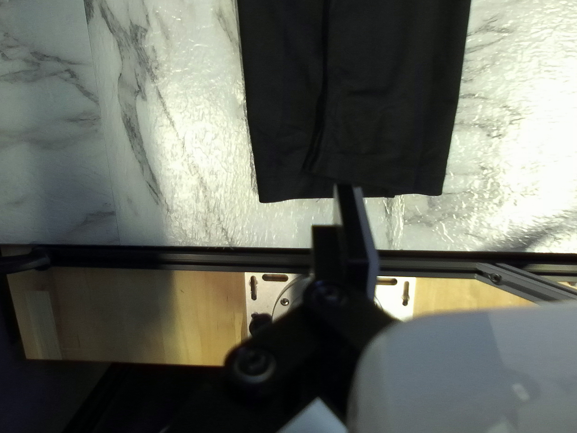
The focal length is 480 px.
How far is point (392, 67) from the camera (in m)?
0.444
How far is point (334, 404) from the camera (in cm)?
11.0
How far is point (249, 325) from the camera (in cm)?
56.2
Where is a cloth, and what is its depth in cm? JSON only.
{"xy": [355, 20], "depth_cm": 43.3}
